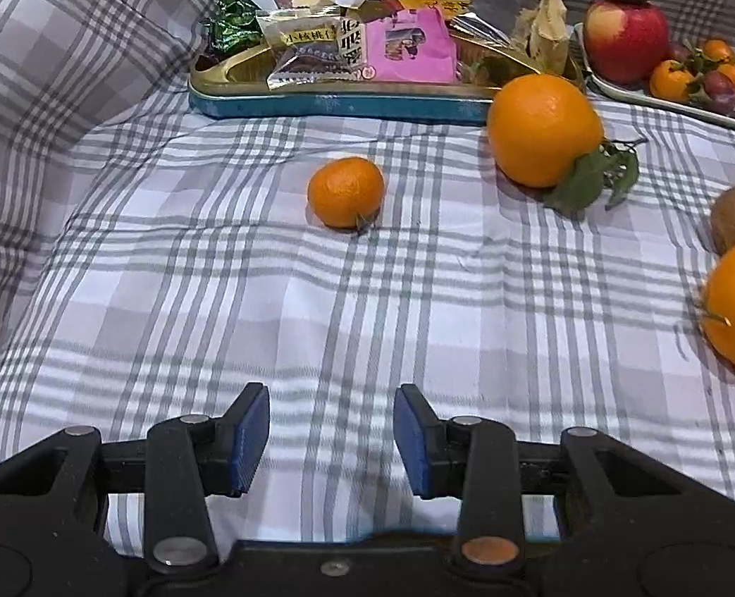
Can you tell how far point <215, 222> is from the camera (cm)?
Around 29.6 centimetres.
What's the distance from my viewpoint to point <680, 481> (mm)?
Estimated at 75 millimetres.
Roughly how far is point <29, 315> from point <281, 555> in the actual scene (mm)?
Straight line: 267 millimetres.
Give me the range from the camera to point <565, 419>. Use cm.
It's about 21.9 centimetres away.
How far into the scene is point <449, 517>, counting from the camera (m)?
About 0.196 metres.
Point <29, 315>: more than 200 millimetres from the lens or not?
yes
